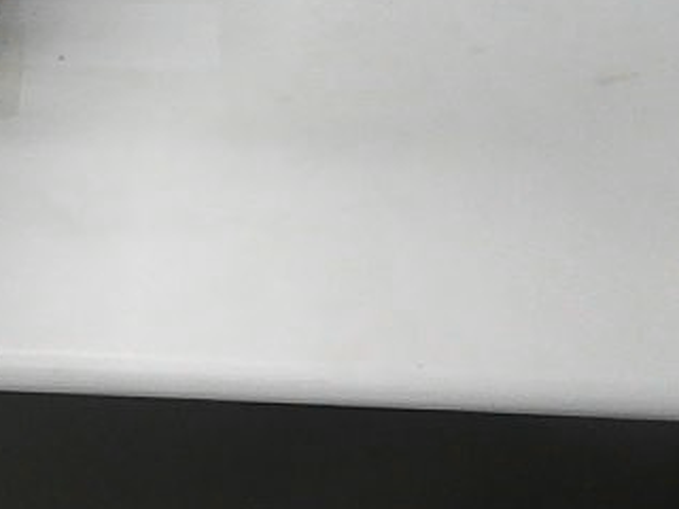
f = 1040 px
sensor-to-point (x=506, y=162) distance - 39 cm
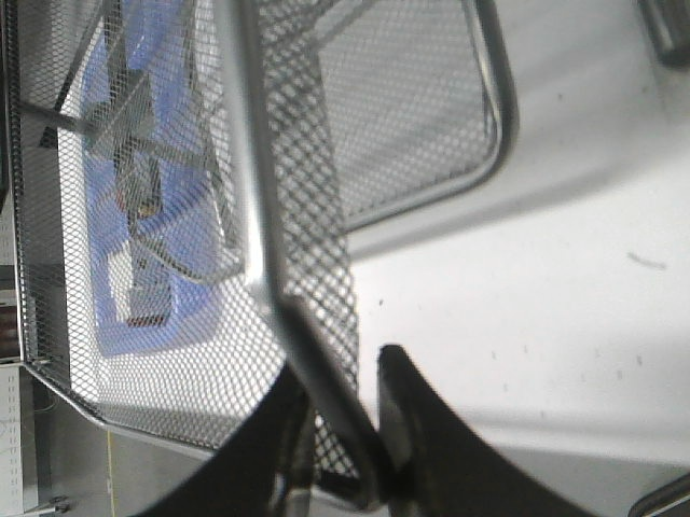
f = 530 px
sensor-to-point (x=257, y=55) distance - 7 cm
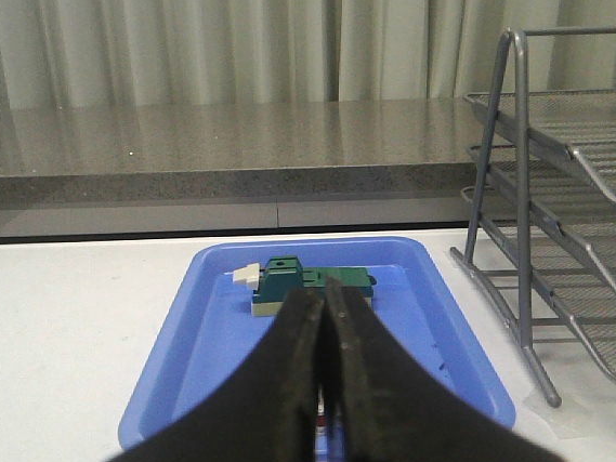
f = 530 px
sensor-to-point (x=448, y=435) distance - 7 cm
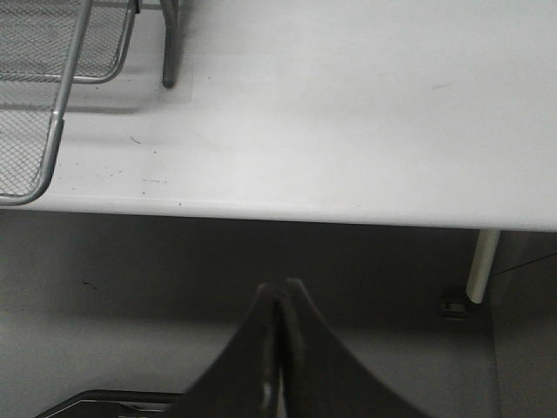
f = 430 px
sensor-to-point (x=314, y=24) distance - 41 cm
